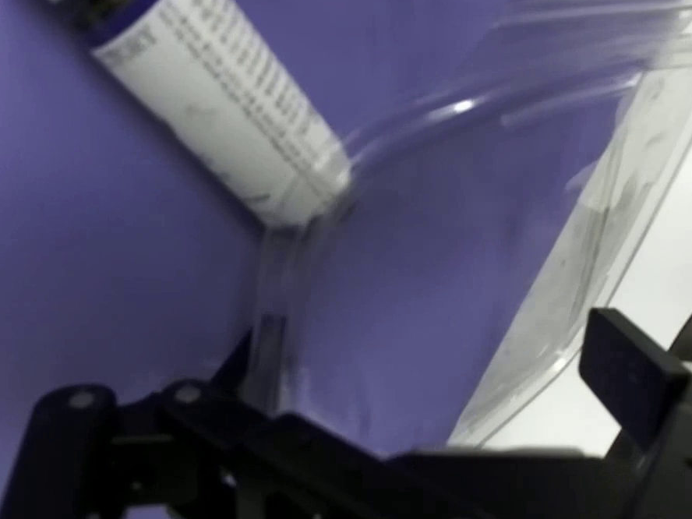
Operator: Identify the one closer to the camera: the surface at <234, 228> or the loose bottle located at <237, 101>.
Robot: the loose bottle located at <237, 101>
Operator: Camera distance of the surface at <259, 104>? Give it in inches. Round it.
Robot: The depth is 4 inches.
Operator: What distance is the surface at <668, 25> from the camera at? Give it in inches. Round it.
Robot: Roughly 9 inches from the viewpoint.
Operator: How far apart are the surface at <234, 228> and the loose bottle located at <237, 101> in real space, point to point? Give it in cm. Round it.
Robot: I get 4 centimeters.
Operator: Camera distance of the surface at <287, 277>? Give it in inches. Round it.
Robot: It's roughly 6 inches from the lens.
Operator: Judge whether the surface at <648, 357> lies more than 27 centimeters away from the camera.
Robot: no
